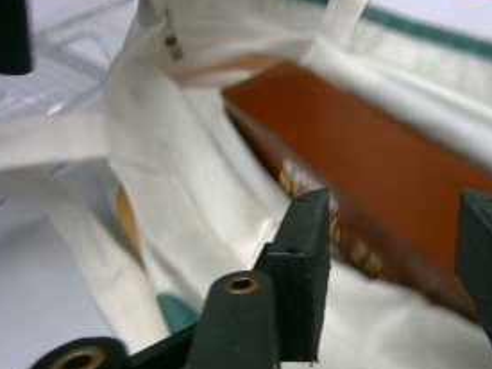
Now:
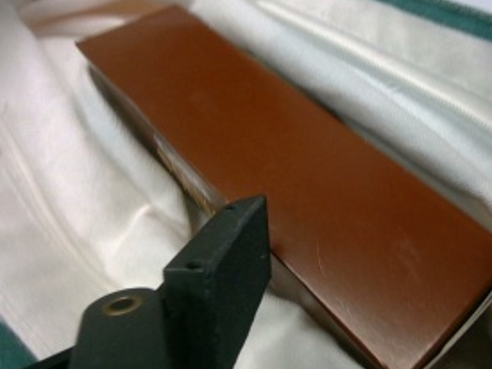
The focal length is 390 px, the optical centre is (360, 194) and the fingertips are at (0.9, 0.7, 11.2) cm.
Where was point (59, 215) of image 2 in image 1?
[208, 224]
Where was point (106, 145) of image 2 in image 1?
[239, 171]
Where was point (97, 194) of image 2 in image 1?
[235, 208]
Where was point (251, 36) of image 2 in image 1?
[358, 82]
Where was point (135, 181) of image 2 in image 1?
[260, 199]
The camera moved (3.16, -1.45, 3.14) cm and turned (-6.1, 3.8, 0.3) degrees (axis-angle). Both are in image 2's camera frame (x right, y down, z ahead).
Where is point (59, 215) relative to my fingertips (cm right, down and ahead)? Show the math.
Match in image 1: (208, 224)
Lens distortion: small
With the camera's turn undone = (208, 224) rotated by (6.1, -3.8, -0.3) degrees = (178, 184)
Disparity in x = 178 - 59 = 119 px
Pixels from centre = 178 - 360 = -182 px
Depth = (focal length · move right - pixels from centre · move ahead) / disparity = (390 · 3.16 - (-182) · 3.14) / 119 = (1232.4 - (-571.48)) / 119 = 1803.88 / 119 = 15.2 cm
Right of the camera = (x - centre x) · depth / focal length = (59 - 360) · 15.2 / 390 = -11.7 cm
Down from the camera = (y - centre y) · depth / focal length = (215 - 194) · 15.2 / 390 = 0.8 cm
From the fingertips = (right, down, depth) - fingertips = (-11.7, 0.8, 15.2) - (0.9, 0.7, 11.2) = (-12.6, 0.1, 4.0) cm
Between the fingers? no
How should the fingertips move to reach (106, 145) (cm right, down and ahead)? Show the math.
Match in image 1: (239, 171)
Lens distortion: small
With the camera's turn undone = (239, 171) rotated by (6.1, -3.8, -0.3) degrees = (208, 129)
Disparity in x = 208 - 106 = 102 px
Pixels from centre = 208 - 360 = -152 px
Depth = (focal length · move right - pixels from centre · move ahead) / disparity = (390 · 3.16 - (-152) · 3.14) / 102 = (1232.4 - (-477.28)) / 102 = 1709.68 / 102 = 16.8 cm
Right of the camera ≈ -11.1 cm
Down from the camera ≈ -2.1 cm
From the fingertips = (right, down, depth) - fingertips = (-11.1, -2.1, 16.8) - (0.9, 0.7, 11.2) = (-12.0, -2.8, 5.6) cm
Between the fingers? no
